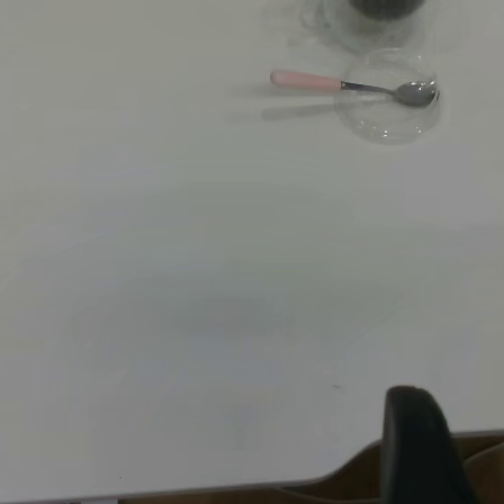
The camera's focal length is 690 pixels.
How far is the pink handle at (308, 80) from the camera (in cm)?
58.3
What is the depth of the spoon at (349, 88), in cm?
58.5
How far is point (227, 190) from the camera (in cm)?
53.8
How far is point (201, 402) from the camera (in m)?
0.468
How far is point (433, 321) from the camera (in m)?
0.499
